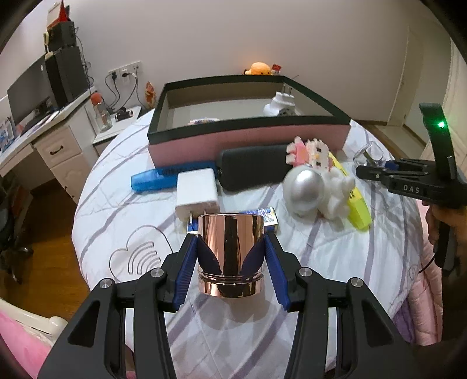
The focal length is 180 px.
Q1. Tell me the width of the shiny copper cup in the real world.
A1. 40 mm

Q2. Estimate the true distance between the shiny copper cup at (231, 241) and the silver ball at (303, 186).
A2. 91 mm

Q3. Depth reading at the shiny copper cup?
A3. 95 mm

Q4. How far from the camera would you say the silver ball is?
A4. 150 mm

